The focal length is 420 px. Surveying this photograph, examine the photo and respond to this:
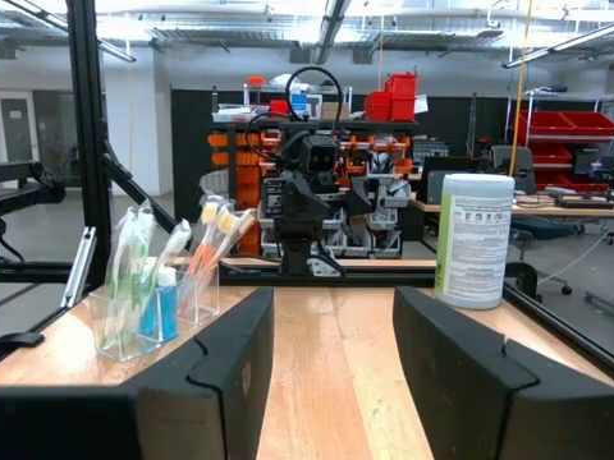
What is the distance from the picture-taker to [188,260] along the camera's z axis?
1.943 feet

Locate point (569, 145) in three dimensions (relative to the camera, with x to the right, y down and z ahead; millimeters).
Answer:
(2908, -943, 4633)

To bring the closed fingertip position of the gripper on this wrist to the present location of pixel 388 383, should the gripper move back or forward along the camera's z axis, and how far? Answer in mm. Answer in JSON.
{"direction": "forward", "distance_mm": 347}

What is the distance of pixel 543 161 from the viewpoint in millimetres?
4536

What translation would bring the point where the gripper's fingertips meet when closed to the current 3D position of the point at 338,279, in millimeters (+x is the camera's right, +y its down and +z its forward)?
(50, 72, 656)

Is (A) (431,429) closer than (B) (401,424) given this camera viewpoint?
Yes

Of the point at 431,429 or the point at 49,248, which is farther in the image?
the point at 49,248

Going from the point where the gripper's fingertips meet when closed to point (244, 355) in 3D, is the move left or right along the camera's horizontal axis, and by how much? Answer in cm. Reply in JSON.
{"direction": "left", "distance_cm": 1.7}

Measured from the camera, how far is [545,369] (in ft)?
0.207

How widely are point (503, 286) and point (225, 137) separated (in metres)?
2.268

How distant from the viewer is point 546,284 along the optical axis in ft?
10.854

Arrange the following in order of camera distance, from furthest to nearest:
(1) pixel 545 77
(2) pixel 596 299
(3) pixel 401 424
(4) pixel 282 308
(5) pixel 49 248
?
(1) pixel 545 77
(5) pixel 49 248
(2) pixel 596 299
(4) pixel 282 308
(3) pixel 401 424

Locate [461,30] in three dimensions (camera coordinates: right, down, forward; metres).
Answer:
(1.780, -2.320, 4.813)

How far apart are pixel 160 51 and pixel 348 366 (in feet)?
18.111

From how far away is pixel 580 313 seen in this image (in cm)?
278.0

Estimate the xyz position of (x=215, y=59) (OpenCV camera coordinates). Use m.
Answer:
(-1.164, -2.160, 5.169)

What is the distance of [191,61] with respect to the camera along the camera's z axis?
5139 mm

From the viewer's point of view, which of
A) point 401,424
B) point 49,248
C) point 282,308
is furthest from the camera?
point 49,248

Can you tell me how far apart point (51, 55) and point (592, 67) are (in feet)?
22.177

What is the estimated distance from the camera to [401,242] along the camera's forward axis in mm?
2436

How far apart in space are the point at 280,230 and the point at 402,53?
17.080 feet

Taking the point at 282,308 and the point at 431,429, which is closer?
the point at 431,429

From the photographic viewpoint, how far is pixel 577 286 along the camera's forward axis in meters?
3.307

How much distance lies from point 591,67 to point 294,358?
6372mm

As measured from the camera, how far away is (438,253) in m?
0.713

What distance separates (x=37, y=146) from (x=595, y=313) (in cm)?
597.3

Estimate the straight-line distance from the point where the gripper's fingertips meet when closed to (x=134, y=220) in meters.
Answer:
0.398
